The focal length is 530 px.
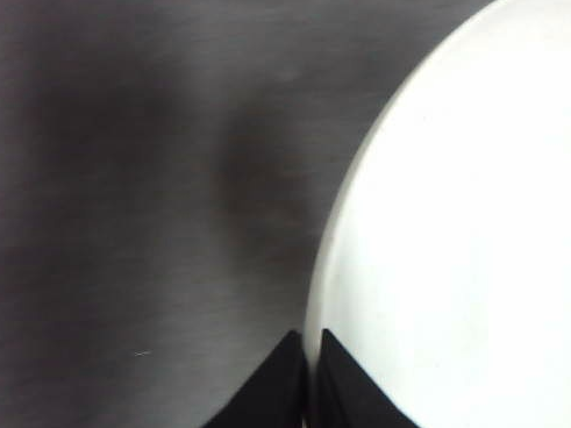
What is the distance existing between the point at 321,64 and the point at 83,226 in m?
0.167

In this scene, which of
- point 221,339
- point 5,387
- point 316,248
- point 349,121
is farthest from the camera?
point 349,121

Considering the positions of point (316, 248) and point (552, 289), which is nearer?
point (552, 289)

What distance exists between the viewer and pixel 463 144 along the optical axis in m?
0.141

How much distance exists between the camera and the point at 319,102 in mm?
318

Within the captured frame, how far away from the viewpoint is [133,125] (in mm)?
281

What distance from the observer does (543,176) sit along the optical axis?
15.3 centimetres

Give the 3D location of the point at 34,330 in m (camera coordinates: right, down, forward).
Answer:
(-0.113, 0.053, 0.245)

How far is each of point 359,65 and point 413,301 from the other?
0.228m

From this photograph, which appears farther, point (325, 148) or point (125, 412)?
point (325, 148)

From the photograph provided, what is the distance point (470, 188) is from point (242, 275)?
6.20 inches

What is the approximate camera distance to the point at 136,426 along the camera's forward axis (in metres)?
0.247

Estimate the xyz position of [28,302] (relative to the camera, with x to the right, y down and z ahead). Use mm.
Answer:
(-116, 41, 247)

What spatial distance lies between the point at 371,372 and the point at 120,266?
0.546 feet

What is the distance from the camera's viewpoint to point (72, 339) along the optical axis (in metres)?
0.248

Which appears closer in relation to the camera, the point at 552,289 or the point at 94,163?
the point at 552,289

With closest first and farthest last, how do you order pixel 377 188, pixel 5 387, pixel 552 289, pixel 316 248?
pixel 377 188 → pixel 552 289 → pixel 5 387 → pixel 316 248

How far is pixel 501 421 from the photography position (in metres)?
0.150

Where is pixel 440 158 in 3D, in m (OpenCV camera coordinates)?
(0.041, -0.015, 0.139)

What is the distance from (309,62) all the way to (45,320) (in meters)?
0.202

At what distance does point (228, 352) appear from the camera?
26.7 cm

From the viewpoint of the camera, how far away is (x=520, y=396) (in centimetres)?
15.1

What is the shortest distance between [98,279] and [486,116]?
0.193 m
